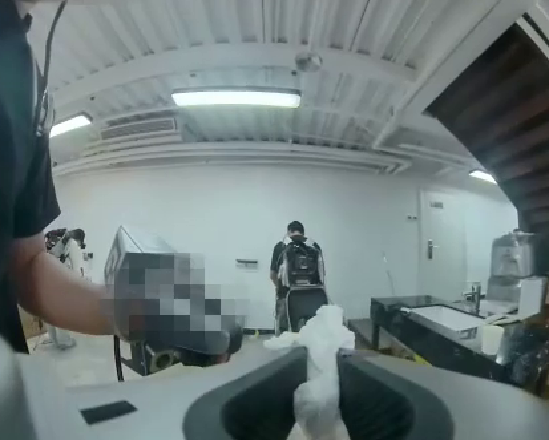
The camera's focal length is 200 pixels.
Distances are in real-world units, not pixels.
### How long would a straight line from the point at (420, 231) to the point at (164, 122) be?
roughly 3.91 metres

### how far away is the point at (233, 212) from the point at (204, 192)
roughly 0.55 metres

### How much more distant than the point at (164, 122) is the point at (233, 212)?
roughly 0.60 metres

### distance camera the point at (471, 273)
roughly 2.41 metres

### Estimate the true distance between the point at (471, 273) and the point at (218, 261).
roughly 4.27 metres

